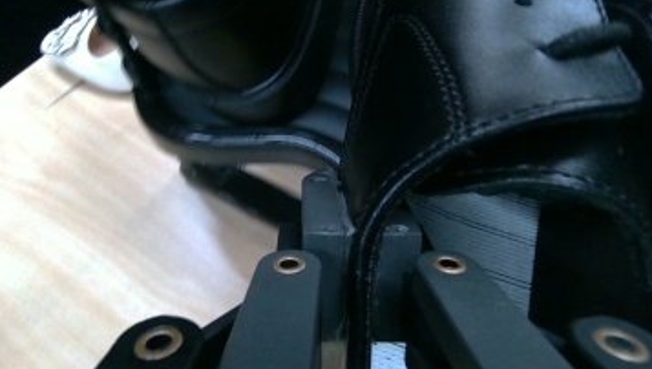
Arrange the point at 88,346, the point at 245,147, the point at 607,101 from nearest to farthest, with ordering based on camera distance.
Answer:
1. the point at 607,101
2. the point at 245,147
3. the point at 88,346

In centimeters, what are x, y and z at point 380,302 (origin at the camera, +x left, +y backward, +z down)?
(-1.1, -8.3, 2.4)

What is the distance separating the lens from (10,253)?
0.305m

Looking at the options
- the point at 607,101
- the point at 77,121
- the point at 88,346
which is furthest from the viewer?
the point at 77,121

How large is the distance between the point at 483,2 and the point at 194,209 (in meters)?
0.274

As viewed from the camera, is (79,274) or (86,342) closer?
(86,342)

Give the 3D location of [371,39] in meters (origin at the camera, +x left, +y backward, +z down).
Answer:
(-0.013, -0.111, -0.041)

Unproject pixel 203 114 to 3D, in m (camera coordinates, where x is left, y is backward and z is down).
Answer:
(0.070, -0.223, -0.040)

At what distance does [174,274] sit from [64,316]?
8.1 cm

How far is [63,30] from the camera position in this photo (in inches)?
15.13

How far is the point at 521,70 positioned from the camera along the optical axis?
8.0cm

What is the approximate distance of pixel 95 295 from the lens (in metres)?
0.284

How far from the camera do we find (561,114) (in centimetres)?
7.5

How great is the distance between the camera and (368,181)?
0.087 meters

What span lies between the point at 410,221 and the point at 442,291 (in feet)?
0.063

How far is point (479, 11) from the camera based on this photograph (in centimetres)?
8.8

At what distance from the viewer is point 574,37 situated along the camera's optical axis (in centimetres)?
8.1

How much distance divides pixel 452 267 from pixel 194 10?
0.121 metres

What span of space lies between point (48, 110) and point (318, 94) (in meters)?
0.319

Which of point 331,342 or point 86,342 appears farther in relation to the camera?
point 86,342

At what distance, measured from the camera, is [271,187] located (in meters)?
0.311

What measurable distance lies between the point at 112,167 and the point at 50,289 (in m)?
0.110

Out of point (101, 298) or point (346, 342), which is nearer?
point (346, 342)
